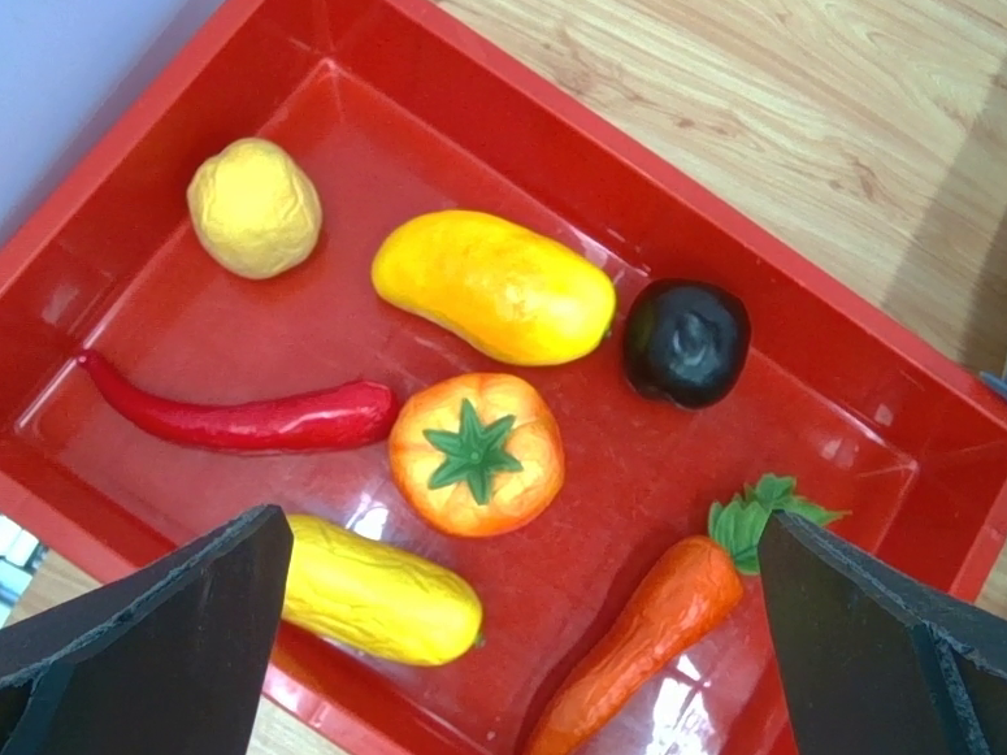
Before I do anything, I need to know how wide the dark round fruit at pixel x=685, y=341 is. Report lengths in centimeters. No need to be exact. About 6 cm.
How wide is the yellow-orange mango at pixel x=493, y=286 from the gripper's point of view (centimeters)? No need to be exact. About 6 cm.
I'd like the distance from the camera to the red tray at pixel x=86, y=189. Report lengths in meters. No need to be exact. About 0.36 m.
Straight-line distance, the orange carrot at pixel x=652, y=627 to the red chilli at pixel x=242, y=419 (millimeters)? About 217 mm.
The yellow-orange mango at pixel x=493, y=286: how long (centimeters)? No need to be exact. About 11 cm.
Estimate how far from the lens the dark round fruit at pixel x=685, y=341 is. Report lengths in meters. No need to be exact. About 0.40 m.
